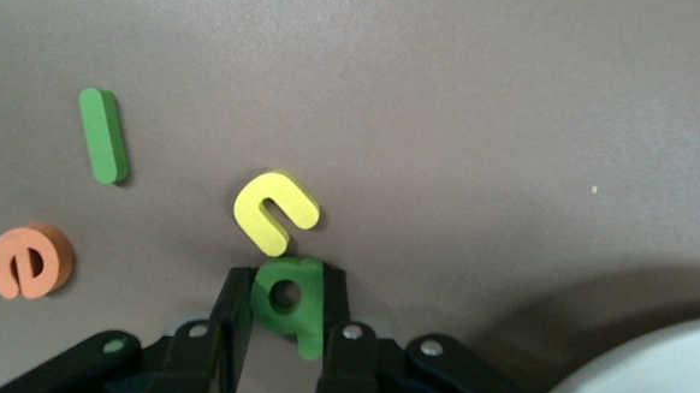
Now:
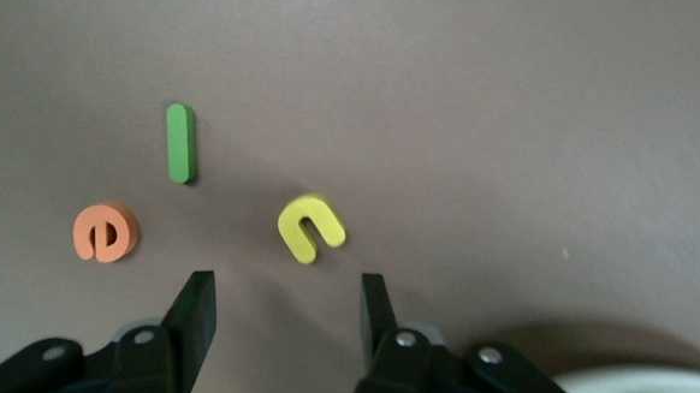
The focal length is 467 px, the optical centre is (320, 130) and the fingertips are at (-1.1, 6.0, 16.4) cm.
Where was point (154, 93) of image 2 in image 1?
[60, 82]
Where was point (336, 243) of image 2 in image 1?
[308, 224]
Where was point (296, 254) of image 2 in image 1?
[262, 246]
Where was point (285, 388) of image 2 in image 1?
out of view
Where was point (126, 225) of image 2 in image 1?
[53, 247]
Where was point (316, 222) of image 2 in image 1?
[281, 203]
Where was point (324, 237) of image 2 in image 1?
[292, 219]
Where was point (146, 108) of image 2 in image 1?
[52, 102]
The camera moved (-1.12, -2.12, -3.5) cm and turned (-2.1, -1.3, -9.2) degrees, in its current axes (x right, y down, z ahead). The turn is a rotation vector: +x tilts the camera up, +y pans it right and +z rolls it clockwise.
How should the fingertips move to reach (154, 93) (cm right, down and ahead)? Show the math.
Same point in image 1: (60, 82)
Lens distortion: small
With the camera's turn undone = (60, 82) rotated by (2.1, 1.3, 9.2) degrees = (84, 25)
Parallax in x = 84 - 154 = -70 px
Pixels from centre = 84 - 320 = -236 px
Depth = (focal length × move right - pixels from centre × move ahead) / parallax = (467 × (-1.12) - (-236) × (-3.5)) / (-70) = (-523.04 - 826) / (-70) = -1349.04 / (-70) = 19.3 cm
Right of the camera = (x - centre x) × depth / focal length = (154 - 320) × 19.3 / 467 = -6.9 cm
Down from the camera = (y - centre y) × depth / focal length = (93 - 130) × 19.3 / 467 = -1.5 cm
From the fingertips = (right, down, depth) - fingertips = (-6.9, -1.5, 19.3) - (-1.1, 6.0, 16.4) = (-5.8, -7.5, 2.9) cm
Would the fingertips close on that exact spot? no
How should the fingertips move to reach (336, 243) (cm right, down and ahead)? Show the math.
Same point in image 1: (308, 224)
Lens distortion: small
With the camera's turn undone = (308, 224) rotated by (2.1, 1.3, 9.2) degrees = (305, 204)
Parallax in y = 204 - 243 = -39 px
Pixels from centre = 204 - 130 = 74 px
Depth = (focal length × move down - pixels from centre × move ahead) / parallax = (467 × (-2.12) - 74 × (-3.5)) / (-39) = (-990.04 - (-259)) / (-39) = -731.04 / (-39) = 18.7 cm
Right of the camera = (x - centre x) × depth / focal length = (336 - 320) × 18.7 / 467 = 0.6 cm
Down from the camera = (y - centre y) × depth / focal length = (243 - 130) × 18.7 / 467 = 4.5 cm
From the fingertips = (right, down, depth) - fingertips = (0.6, 4.5, 18.7) - (-1.1, 6.0, 16.4) = (1.7, -1.5, 2.3) cm
Would the fingertips close on that exact spot? no
